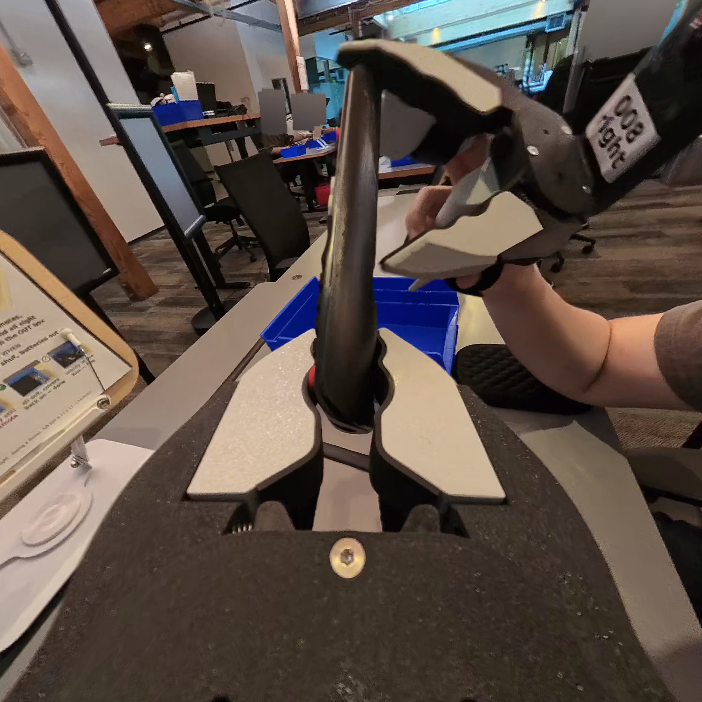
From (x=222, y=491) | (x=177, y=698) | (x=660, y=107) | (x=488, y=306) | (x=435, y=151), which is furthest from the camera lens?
(x=488, y=306)

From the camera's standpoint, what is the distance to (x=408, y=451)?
0.072 m

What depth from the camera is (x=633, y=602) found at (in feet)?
0.819

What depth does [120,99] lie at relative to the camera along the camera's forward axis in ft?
14.030

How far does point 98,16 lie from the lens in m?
3.954

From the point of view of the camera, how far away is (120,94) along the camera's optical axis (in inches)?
168.00

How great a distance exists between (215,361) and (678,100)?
0.654m

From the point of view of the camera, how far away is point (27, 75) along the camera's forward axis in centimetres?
331.8

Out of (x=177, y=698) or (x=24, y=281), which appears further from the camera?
(x=24, y=281)

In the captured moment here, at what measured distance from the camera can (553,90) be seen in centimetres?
147.2

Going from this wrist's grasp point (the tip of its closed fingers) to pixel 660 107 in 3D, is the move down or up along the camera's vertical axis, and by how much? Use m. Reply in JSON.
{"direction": "up", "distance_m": 0.105}

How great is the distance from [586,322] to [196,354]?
26.39 inches

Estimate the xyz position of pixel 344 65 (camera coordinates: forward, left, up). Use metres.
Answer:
(0.149, 0.003, 0.145)

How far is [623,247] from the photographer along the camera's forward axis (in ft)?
7.010

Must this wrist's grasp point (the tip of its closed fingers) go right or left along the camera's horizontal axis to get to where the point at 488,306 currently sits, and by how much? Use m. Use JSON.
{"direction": "right", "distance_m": 0.146}

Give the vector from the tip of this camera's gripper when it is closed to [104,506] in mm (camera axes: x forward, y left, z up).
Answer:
(243, 324, -212)

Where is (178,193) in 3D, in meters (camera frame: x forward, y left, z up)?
(0.866, 0.507, 0.463)

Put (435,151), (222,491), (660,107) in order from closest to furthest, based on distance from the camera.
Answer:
(222,491) < (660,107) < (435,151)

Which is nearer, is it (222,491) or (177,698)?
(177,698)

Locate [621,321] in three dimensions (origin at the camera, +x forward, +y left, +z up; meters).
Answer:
(0.329, -0.302, 0.032)

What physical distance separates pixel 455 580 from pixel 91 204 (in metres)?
3.212

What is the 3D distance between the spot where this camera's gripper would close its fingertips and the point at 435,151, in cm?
14.1

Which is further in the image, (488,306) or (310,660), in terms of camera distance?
(488,306)

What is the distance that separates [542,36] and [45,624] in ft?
25.499

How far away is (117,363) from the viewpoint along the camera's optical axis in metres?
0.367

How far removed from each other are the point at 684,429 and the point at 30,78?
6.320 m
